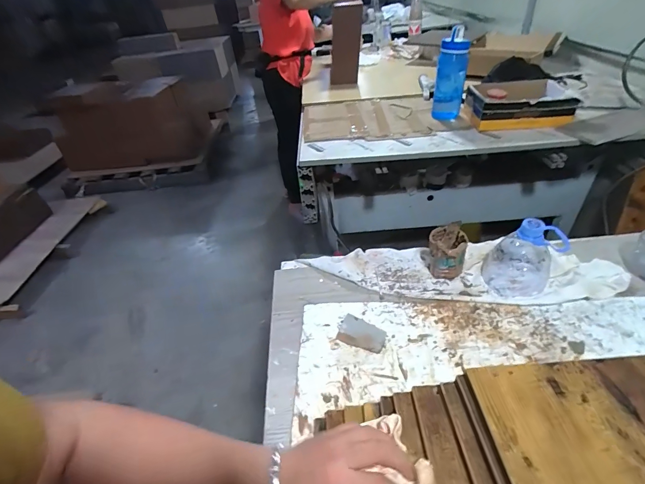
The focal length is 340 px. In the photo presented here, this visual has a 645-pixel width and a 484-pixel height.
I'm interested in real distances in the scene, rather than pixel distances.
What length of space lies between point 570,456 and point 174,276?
2309mm

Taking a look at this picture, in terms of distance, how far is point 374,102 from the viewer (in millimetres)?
1500

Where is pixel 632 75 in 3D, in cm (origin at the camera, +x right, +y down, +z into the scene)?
(111.1, -59.7, 121.9)

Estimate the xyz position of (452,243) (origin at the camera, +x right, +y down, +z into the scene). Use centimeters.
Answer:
(23.7, 0.2, 62.0)

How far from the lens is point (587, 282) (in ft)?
1.884

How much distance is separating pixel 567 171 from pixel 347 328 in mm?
1514

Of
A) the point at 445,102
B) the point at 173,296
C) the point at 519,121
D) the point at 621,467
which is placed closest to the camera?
the point at 621,467

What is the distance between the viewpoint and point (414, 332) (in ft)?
1.767

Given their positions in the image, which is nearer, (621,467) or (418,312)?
(621,467)

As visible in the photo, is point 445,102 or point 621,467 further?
point 445,102

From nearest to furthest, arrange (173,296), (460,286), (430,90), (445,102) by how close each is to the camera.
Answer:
(460,286)
(445,102)
(430,90)
(173,296)

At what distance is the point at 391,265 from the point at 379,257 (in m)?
0.032

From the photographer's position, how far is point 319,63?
229.8 cm

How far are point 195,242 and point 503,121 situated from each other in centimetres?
199.3

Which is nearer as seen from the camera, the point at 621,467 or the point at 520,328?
the point at 621,467

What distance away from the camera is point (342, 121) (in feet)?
4.588

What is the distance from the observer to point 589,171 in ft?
4.948

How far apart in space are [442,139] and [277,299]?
2.885ft

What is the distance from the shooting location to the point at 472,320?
21.54 inches

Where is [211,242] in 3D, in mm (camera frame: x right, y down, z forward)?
(-789, 5, 2420)

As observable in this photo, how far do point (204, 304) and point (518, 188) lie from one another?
170.6 cm

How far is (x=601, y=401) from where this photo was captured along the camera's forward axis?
1.048 ft

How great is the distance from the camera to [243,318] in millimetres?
1748
